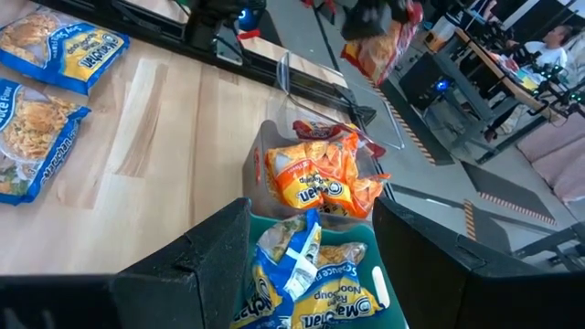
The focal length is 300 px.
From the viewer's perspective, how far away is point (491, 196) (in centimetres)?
294.5

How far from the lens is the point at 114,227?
302 mm

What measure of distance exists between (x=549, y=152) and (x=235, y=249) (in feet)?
17.303

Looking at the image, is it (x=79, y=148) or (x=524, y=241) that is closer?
(x=79, y=148)

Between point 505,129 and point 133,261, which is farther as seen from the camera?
point 505,129

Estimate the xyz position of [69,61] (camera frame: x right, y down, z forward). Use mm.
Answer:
(-269, -124, 359)

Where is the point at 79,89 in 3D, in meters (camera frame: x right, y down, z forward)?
(-0.255, -0.091, 0.357)

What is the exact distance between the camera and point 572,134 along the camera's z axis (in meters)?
3.848

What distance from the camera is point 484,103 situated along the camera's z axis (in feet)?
9.495

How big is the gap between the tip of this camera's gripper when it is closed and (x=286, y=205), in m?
0.237

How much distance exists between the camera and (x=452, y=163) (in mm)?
2978

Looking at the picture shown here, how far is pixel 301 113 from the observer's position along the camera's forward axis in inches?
24.06

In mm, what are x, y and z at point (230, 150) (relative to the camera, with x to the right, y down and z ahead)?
(-92, -21, 449)

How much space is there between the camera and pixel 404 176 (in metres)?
2.356

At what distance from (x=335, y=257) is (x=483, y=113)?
3145 mm

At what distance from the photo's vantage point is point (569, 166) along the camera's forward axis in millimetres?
3869

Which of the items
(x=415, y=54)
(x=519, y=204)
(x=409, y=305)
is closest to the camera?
(x=409, y=305)

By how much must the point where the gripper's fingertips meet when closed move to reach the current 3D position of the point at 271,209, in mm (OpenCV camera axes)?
(-35, 32, 227)

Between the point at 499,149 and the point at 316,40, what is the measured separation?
2.338m

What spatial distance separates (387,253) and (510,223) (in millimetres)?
3410

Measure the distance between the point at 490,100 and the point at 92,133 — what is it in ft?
11.817

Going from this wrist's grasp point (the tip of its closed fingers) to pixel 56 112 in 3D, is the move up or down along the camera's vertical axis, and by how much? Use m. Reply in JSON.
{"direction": "up", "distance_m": 0.073}

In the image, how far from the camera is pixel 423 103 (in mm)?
3442

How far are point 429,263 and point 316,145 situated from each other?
0.347 meters

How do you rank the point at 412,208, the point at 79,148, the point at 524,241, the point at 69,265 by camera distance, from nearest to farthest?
1. the point at 69,265
2. the point at 79,148
3. the point at 412,208
4. the point at 524,241

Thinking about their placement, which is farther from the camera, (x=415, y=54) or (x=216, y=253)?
(x=415, y=54)

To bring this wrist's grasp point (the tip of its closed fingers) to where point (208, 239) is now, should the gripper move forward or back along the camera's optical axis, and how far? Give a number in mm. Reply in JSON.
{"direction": "back", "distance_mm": 36}
